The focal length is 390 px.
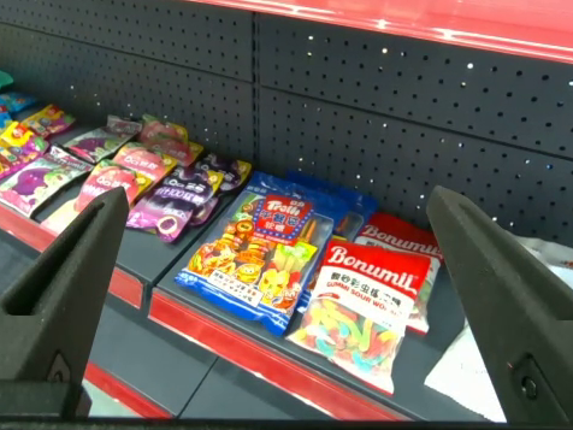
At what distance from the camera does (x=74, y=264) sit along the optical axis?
86mm

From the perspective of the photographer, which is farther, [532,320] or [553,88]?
[553,88]

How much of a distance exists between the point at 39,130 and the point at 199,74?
1.324 ft

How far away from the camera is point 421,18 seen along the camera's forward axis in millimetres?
170

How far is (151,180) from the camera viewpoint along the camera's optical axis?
0.67m

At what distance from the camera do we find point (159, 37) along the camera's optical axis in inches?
25.74

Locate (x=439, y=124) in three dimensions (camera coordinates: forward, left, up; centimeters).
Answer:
(54.5, -20.2, 12.0)

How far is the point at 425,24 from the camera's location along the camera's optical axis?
0.556ft

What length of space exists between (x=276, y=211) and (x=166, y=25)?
1.174ft

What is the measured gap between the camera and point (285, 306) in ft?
1.57

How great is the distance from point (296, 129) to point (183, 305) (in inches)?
12.97

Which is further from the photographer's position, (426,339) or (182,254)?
(182,254)

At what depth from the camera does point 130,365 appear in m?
0.84

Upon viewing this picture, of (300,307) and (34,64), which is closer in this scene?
(300,307)

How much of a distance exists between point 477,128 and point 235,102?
366mm

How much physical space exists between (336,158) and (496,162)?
0.721ft

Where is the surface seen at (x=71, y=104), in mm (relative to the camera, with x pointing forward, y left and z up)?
(877, 501, 259)

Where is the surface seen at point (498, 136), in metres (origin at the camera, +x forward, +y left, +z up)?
(0.524, -0.265, 0.098)

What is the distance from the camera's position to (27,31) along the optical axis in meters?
0.79

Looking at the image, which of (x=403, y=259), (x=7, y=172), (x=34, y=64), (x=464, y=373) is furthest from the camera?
(x=34, y=64)

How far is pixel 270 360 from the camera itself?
47.8cm

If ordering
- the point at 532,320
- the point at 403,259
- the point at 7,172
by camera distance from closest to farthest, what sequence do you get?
the point at 532,320 < the point at 403,259 < the point at 7,172

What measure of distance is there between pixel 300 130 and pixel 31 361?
1.987 ft
